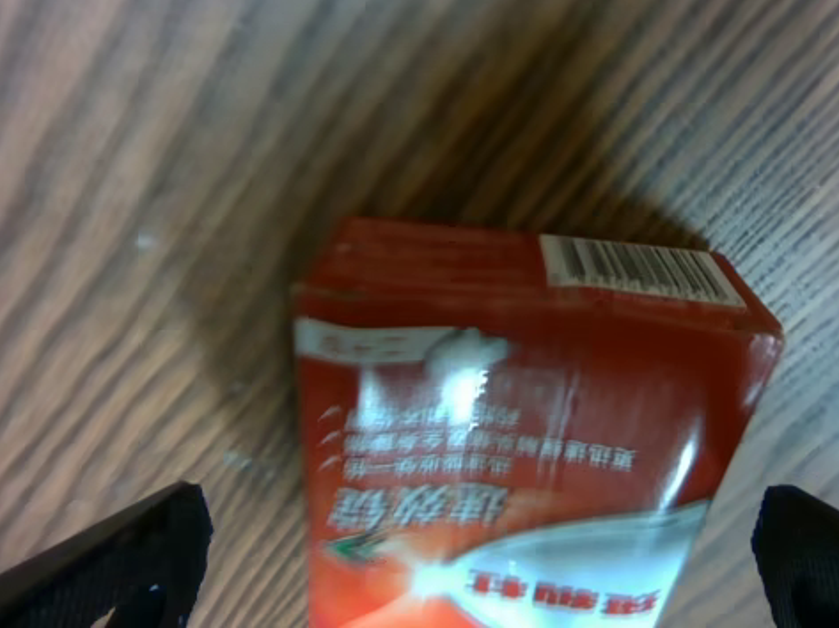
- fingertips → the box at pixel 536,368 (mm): 30
